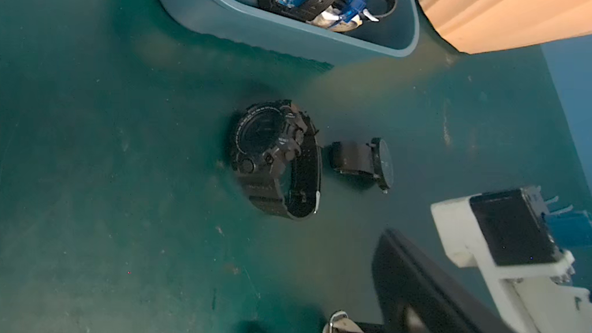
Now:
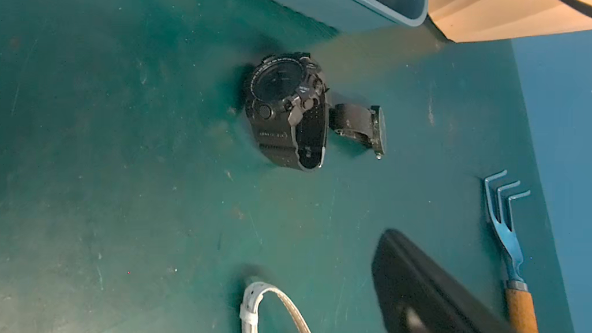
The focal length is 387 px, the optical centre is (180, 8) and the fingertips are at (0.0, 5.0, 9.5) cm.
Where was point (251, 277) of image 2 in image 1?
out of view
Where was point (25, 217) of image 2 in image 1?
[11, 299]
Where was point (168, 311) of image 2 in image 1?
out of view
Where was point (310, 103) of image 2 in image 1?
[291, 154]
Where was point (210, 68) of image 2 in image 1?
[194, 124]
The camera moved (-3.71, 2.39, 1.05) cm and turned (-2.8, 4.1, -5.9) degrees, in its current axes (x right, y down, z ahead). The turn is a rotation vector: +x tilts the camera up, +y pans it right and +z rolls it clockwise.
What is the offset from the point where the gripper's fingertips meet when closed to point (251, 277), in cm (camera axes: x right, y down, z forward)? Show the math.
Same point in image 1: out of view, so can't triangulate
Depth by eye ≈ 23.8 cm
Right of the camera ≈ 4.3 cm
Down from the camera ≈ 15.4 cm
Offset = (right, down, depth) − fingertips = (4.3, 15.4, 23.8) − (0.0, 5.0, 9.5) = (4.3, 10.4, 14.3) cm
Between the fingers? no
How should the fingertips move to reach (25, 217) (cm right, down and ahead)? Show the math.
Same point in image 1: (11, 299)
Lens distortion: small
Corrected for the turn = (11, 299) rotated by (2.8, -4.1, 5.9) degrees = (-45, 260)
Parallax in x = -45 − 25 = -70 px
Pixels from centre = -45 − 180 = -225 px
Depth = (focal length × move right − pixels from centre × move ahead) ÷ parallax = (387 × (-3.71) − (-225) × 1.05) ÷ (-70) = (-1435.77 − (-236.25)) ÷ (-70) = -1199.52 ÷ (-70) = 17.1 cm
Right of the camera ≈ -6.9 cm
Down from the camera ≈ 8.6 cm
Offset = (right, down, depth) − fingertips = (-6.9, 8.6, 17.1) − (0.0, 5.0, 9.5) = (-6.9, 3.6, 7.6) cm
Between the fingers? no
